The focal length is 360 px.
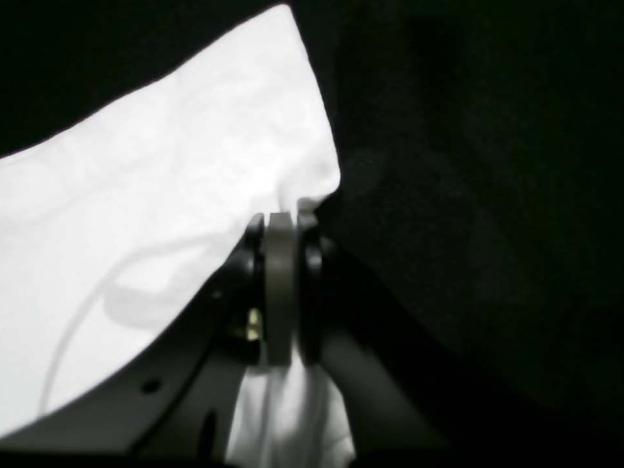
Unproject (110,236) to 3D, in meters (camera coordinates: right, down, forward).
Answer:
(-0.067, 0.001, 0.115)

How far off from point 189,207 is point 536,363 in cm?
11.8

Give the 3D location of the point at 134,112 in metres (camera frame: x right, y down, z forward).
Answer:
(-0.058, -0.040, 0.113)

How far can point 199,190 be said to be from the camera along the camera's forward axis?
4.40 inches

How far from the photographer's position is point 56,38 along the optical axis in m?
0.113

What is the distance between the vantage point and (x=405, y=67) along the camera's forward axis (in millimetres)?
109

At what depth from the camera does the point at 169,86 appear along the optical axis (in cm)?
11.2

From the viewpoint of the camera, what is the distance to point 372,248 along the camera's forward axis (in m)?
0.113

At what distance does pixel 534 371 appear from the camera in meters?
0.112

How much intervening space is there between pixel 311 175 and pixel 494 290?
0.066 m

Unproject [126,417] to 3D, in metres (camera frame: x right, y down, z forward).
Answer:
(-0.025, 0.025, 0.046)

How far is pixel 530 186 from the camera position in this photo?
10.9 centimetres

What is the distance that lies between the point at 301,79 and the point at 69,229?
92 millimetres

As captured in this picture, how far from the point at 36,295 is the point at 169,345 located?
90 mm

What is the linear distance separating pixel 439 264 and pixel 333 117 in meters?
0.056

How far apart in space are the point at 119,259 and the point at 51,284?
0.027m

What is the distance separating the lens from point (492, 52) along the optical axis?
0.108 meters

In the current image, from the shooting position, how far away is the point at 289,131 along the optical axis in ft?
0.361
